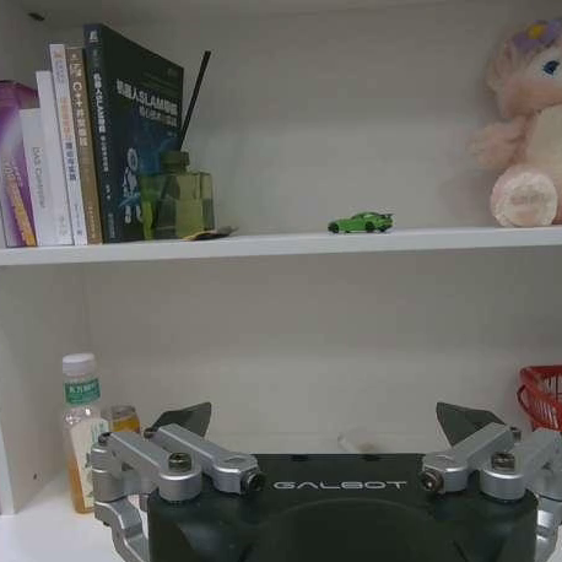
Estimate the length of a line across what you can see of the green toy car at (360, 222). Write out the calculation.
True size ≈ 8.0 cm
Opposite edges: (329, 223), (392, 221)
Size in pixels = √((392 - 329)² + (223 - 221)²) = 63 px
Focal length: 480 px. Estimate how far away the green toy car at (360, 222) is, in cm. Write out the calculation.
Depth = focal length · true size / size in pixels = 480 · 8.0 / 63 = 61.0 cm
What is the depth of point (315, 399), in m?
0.82
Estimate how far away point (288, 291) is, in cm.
79.2
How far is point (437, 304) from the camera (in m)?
0.78
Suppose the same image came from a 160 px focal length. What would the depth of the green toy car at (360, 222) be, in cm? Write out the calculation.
Depth = focal length · true size / size in pixels = 160 · 8.0 / 63 = 20.3 cm
